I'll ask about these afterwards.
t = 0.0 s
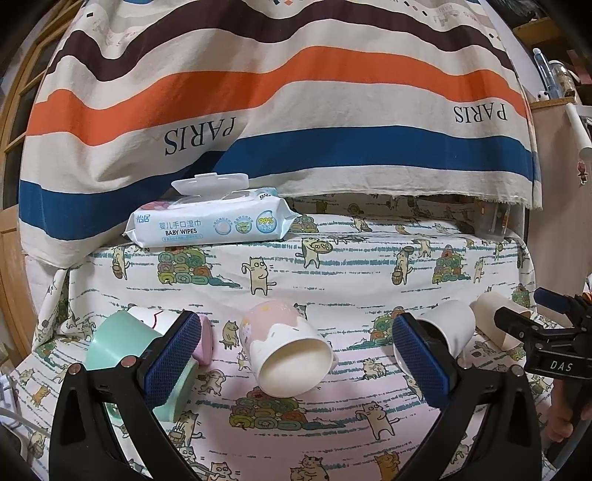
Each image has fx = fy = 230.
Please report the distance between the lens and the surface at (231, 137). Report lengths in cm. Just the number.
31.8
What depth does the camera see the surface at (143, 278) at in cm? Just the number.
25.5
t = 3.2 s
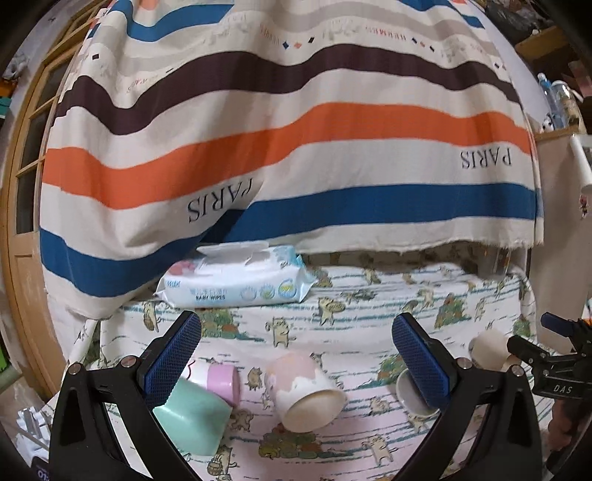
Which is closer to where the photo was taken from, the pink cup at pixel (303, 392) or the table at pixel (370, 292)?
pink cup
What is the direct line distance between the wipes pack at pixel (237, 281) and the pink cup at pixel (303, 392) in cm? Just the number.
15.8
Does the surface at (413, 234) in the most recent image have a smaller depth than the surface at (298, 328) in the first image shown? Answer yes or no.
no
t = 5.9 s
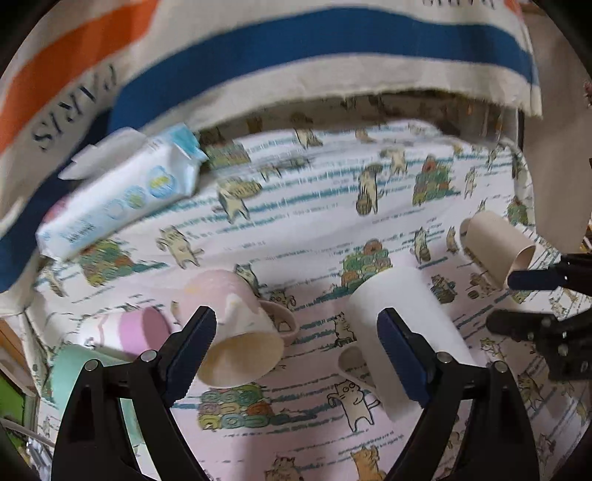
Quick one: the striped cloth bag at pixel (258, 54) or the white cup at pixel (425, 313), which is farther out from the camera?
striped cloth bag
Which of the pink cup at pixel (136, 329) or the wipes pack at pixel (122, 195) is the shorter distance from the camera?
wipes pack
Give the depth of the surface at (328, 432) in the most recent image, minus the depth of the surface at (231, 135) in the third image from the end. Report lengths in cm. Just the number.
-17.7
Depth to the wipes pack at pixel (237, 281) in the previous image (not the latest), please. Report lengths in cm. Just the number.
28.0
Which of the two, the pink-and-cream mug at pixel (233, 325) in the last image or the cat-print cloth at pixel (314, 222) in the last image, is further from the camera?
cat-print cloth
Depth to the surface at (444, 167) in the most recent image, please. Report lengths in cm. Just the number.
23.1
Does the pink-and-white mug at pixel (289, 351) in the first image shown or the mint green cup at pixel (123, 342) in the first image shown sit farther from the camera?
pink-and-white mug
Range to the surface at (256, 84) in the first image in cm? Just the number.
29.6
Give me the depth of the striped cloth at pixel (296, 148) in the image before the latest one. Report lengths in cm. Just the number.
32.3
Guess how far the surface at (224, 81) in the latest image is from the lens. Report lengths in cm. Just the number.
19.4
